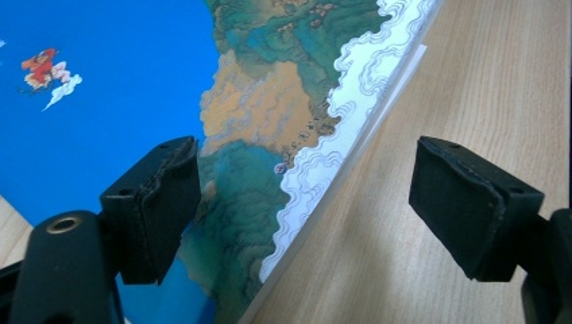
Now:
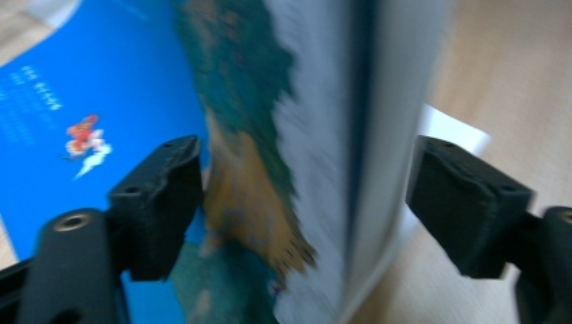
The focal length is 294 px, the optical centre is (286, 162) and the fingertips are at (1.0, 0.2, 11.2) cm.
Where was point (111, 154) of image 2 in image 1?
[81, 84]
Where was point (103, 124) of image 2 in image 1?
[65, 56]
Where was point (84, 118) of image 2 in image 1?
[40, 52]
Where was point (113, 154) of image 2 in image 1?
[85, 84]
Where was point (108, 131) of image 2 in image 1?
[73, 62]
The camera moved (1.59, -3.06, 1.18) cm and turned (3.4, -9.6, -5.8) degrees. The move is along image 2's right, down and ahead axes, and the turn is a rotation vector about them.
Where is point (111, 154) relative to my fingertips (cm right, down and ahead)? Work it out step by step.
Match in image 1: (81, 84)
Lens distortion: small
With the camera's turn undone = (81, 84) rotated by (-3.4, 9.6, 5.8) degrees = (156, 93)
Shift in y = 93 - 154 = -61 px
Pixels from centre = 93 - 162 = -69 px
Depth = (focal length * move down - pixels from centre * move ahead) / shift = (294 * (-3.06) - (-69) * 1.18) / (-61) = (-899.64 - (-81.42)) / (-61) = -818.22 / (-61) = 13.4 cm
Right of the camera = (x - centre x) * depth / focal length = (111 - 286) * 13.4 / 294 = -8.0 cm
Down from the camera = (y - centre y) * depth / focal length = (154 - 162) * 13.4 / 294 = -0.4 cm
Offset = (right, down, depth) - fingertips = (-8.0, -0.4, 13.4) - (1.0, 0.2, 11.2) = (-9.0, -0.6, 2.2) cm
Between the fingers? no
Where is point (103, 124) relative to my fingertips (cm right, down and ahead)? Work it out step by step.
Match in image 1: (65, 56)
Lens distortion: small
With the camera's turn undone = (65, 56) rotated by (-3.4, 9.6, 5.8) degrees = (147, 68)
Shift in y = 68 - 124 = -56 px
Pixels from centre = 68 - 162 = -94 px
Depth = (focal length * move down - pixels from centre * move ahead) / shift = (294 * (-3.06) - (-94) * 1.18) / (-56) = (-899.64 - (-110.92)) / (-56) = -788.72 / (-56) = 14.1 cm
Right of the camera = (x - centre x) * depth / focal length = (103 - 286) * 14.1 / 294 = -8.8 cm
Down from the camera = (y - centre y) * depth / focal length = (124 - 162) * 14.1 / 294 = -1.8 cm
Offset = (right, down, depth) - fingertips = (-8.8, -1.8, 14.1) - (1.0, 0.2, 11.2) = (-9.8, -2.0, 2.9) cm
Between the fingers? no
